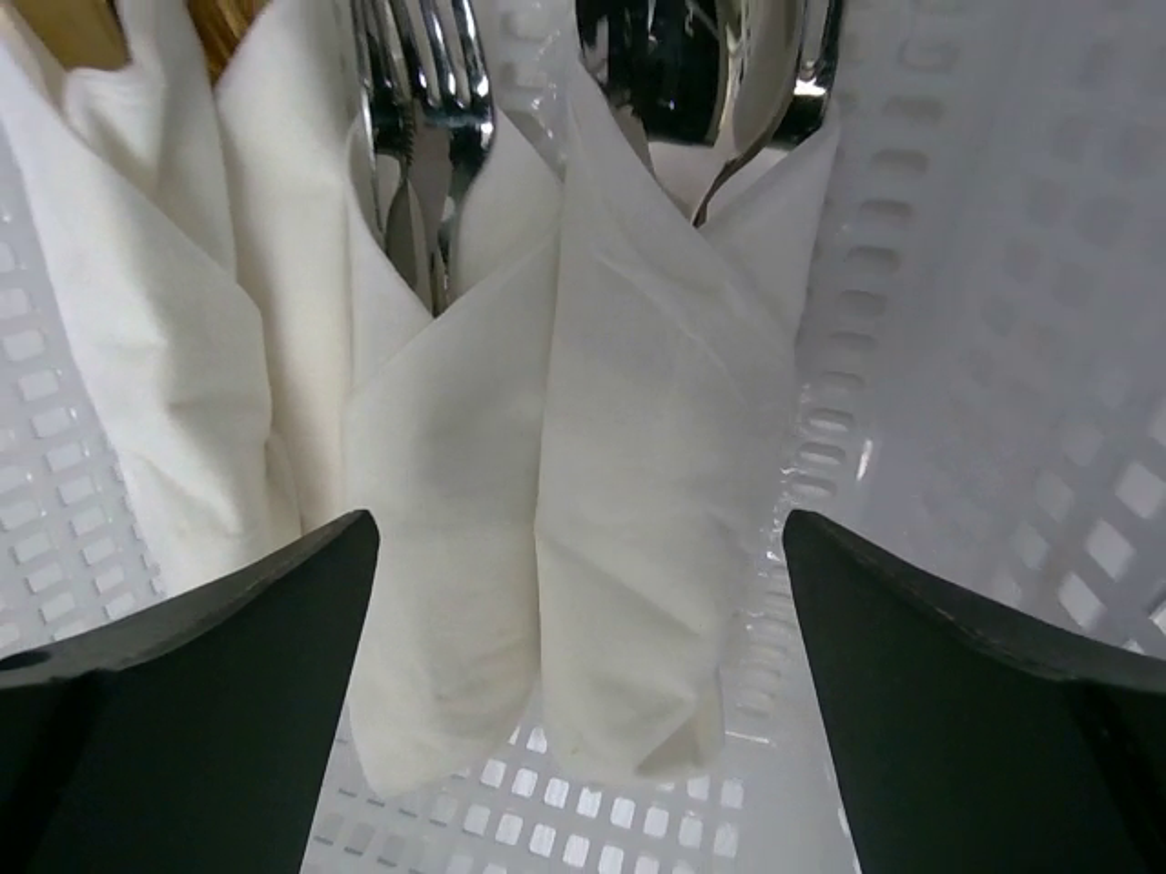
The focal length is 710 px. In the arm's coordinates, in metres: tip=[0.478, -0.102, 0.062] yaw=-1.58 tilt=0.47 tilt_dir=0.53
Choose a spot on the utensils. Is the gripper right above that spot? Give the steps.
Utensils: pixel (421, 110)
Going straight down, the gripper lands at: (590, 505)
Error right in the picture ≈ -0.037 m
Error up in the picture ≈ 0.080 m
Picture right, in the arm's axes = (cos(yaw), sin(yaw)) = (cos(-1.58), sin(-1.58)) = (-0.009, -1.000)
Picture up, in the arm's axes = (-sin(yaw), cos(yaw)) = (1.000, -0.009)
Move = error right × picture right + error up × picture up = -0.037 × (-0.009, -1.000) + 0.080 × (1.000, -0.009) = (0.080, 0.036) m
Goal = tip + move = (0.478, -0.102) + (0.080, 0.036) = (0.558, -0.066) m
Length of the move = √(0.080² + 0.036²) = 0.088 m
Lined up (within 0.02 m)? 0.088 ≥ 0.02, so no
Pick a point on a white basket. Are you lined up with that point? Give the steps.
White basket: pixel (984, 365)
Going straight down, the gripper lands at: (590, 505)
Error right in the picture ≈ 0.077 m
Error up in the picture ≈ 0.033 m
Picture right, in the arm's axes = (cos(yaw), sin(yaw)) = (cos(-1.58), sin(-1.58)) = (-0.009, -1.000)
Picture up, in the arm's axes = (-sin(yaw), cos(yaw)) = (1.000, -0.009)
Move = error right × picture right + error up × picture up = 0.077 × (-0.009, -1.000) + 0.033 × (1.000, -0.009) = (0.032, -0.077) m
Goal = tip + move = (0.478, -0.102) + (0.032, -0.077) = (0.510, -0.179) m
Length of the move = √(0.032² + (-0.077)²) = 0.083 m
Lined up (within 0.02 m)? 0.083 ≥ 0.02, so no
